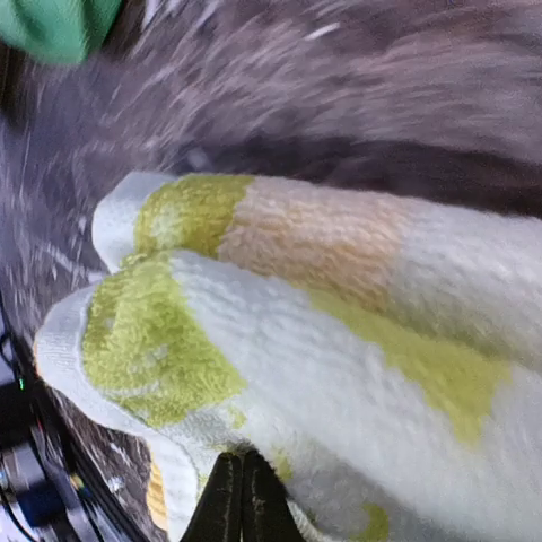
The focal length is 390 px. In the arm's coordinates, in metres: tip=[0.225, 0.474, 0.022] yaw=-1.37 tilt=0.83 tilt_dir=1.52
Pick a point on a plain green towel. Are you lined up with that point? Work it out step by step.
Plain green towel: at (55, 31)
Going straight down, the gripper lands at: (267, 451)
Gap right in the image ≈ -0.092 m
Gap up in the image ≈ 0.134 m
Image right, in the arm's axes = (cos(yaw), sin(yaw)) = (cos(-1.37), sin(-1.37)) = (0.199, -0.980)
Image up, in the arm's axes = (-sin(yaw), cos(yaw)) = (0.980, 0.199)
Move = gap right × image right + gap up × image up = -0.092 × (0.199, -0.980) + 0.134 × (0.980, 0.199) = (0.113, 0.117) m
Goal = tip + move = (0.225, 0.474) + (0.113, 0.117) = (0.338, 0.591) m
Length of the move = √(0.113² + 0.117²) = 0.163 m
Lined up (within 0.02 m)? 0.163 ≥ 0.02, so no
